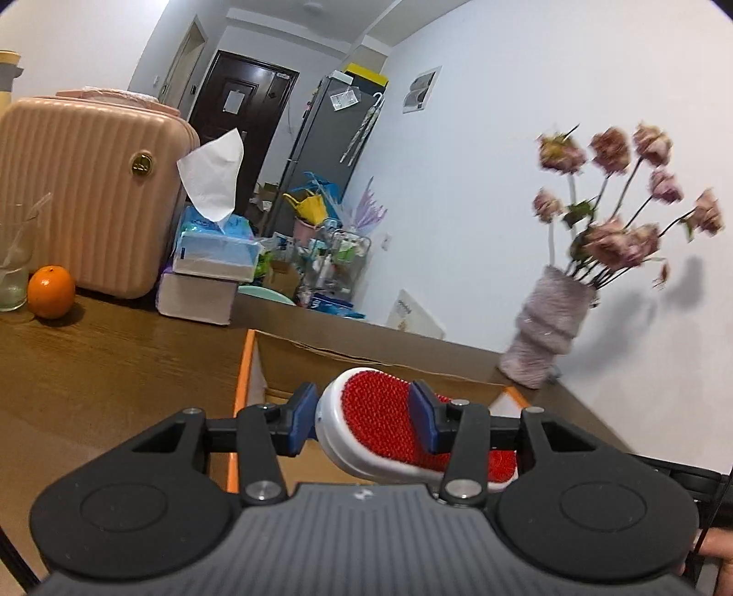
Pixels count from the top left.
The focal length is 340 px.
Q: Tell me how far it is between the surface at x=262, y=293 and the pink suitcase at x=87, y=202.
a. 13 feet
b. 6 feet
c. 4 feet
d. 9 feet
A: b
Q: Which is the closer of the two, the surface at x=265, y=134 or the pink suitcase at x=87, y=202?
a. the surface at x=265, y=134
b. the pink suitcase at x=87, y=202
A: b
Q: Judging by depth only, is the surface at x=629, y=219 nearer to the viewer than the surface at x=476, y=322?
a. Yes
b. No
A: a
